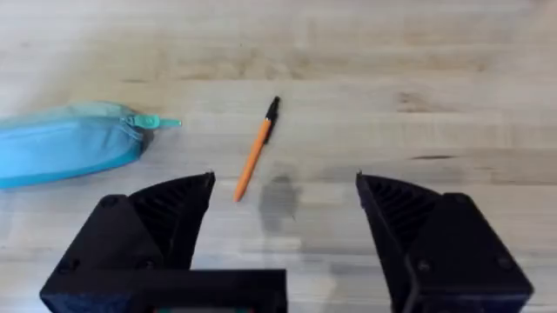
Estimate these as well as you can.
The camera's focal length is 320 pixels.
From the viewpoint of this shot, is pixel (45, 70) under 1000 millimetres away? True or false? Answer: true
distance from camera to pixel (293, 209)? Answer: approx. 401 millimetres
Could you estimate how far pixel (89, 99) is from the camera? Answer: approx. 440 millimetres
